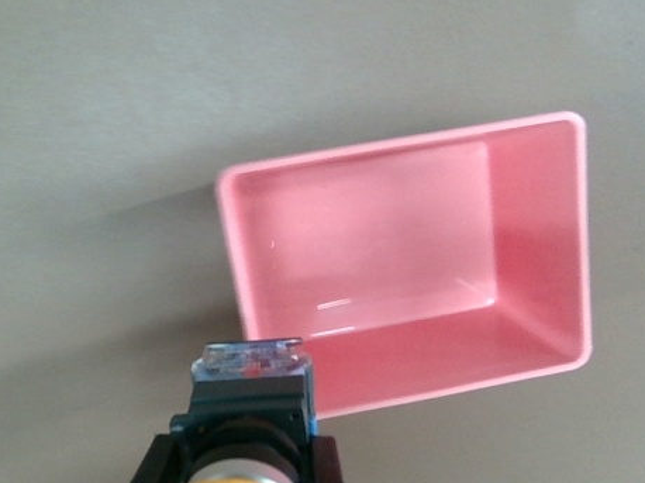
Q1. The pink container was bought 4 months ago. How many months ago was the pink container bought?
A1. The pink container was bought 4 months ago.

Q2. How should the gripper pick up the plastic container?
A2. Grip it gently by one of its side walls at the rim and lift it straight up.

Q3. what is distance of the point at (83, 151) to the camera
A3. 260 mm

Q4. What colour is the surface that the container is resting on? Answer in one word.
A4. Grey

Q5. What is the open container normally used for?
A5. Storing small items

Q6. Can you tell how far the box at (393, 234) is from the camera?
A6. 292 mm

